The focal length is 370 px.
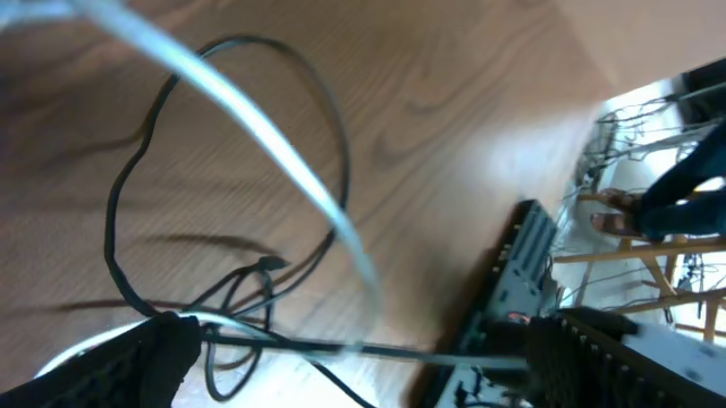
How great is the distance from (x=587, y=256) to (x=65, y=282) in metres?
2.150

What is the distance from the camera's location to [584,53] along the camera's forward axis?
642mm

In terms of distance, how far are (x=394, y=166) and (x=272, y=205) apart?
5.44 inches

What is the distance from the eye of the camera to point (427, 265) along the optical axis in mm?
392

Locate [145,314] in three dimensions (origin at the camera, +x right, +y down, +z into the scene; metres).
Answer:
(-0.155, 0.078, 0.257)

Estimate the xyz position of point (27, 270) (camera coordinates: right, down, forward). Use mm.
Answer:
(-212, 41, 229)

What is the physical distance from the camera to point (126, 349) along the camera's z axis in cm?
7.5

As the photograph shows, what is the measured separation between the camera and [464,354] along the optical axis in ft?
1.221

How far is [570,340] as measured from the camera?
0.281 ft

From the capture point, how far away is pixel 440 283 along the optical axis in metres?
0.399

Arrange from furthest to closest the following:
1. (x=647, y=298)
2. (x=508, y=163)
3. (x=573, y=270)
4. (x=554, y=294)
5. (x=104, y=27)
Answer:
(x=647, y=298) → (x=573, y=270) → (x=508, y=163) → (x=554, y=294) → (x=104, y=27)

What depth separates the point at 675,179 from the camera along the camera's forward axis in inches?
62.17

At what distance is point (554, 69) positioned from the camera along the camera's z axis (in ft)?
1.905

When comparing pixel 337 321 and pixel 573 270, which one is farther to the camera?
pixel 573 270

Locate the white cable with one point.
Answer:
[261,129]

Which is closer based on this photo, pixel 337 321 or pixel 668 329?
pixel 668 329

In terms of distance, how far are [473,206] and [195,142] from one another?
309 millimetres

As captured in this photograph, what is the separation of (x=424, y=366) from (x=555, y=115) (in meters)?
0.427
